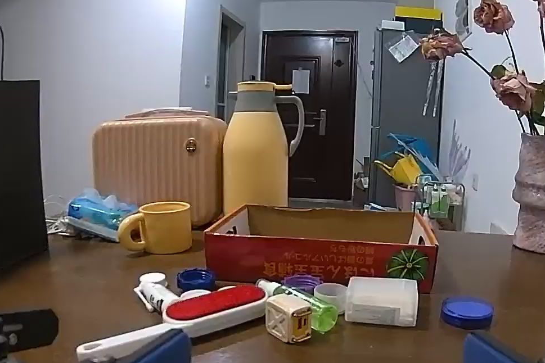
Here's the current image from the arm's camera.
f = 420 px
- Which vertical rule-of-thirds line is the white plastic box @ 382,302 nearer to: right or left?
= right
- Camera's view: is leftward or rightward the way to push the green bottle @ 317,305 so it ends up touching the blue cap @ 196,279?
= leftward
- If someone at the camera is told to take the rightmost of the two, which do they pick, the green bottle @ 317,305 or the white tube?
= the green bottle
